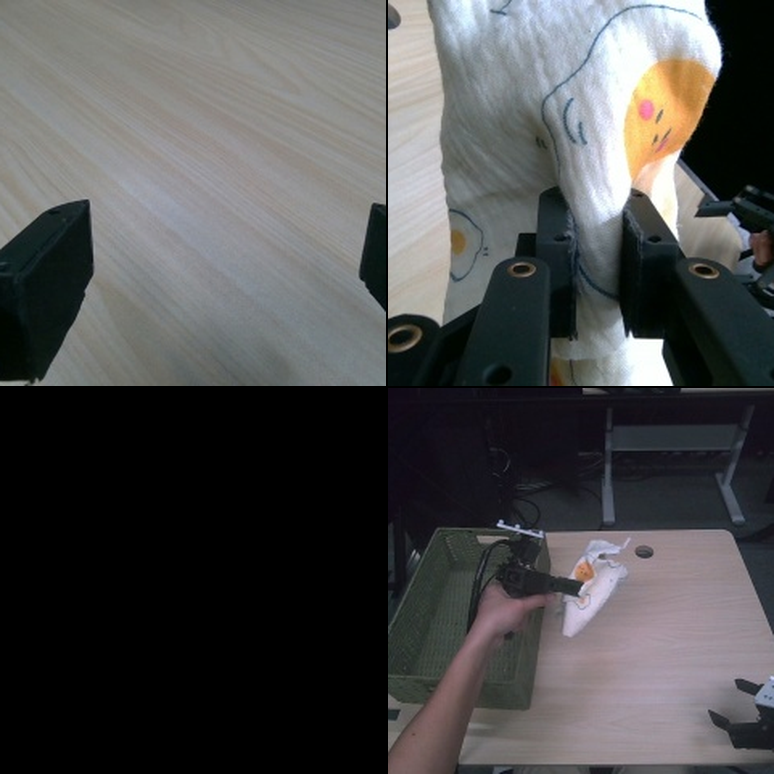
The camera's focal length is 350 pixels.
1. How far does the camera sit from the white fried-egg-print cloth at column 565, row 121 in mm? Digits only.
88
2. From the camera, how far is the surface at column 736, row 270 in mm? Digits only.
506
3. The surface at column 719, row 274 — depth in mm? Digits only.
72
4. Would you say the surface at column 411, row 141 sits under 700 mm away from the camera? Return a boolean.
true
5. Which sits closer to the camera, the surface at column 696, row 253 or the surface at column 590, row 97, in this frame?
surface at column 590, row 97
